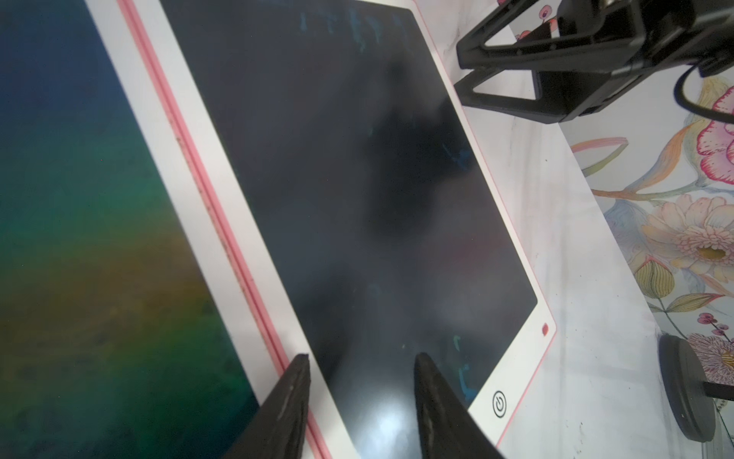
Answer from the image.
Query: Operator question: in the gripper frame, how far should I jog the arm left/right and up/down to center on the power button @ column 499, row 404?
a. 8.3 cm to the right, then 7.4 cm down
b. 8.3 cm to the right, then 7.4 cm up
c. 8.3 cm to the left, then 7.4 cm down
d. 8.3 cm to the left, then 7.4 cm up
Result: a
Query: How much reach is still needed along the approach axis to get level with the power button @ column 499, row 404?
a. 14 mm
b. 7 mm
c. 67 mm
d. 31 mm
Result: d
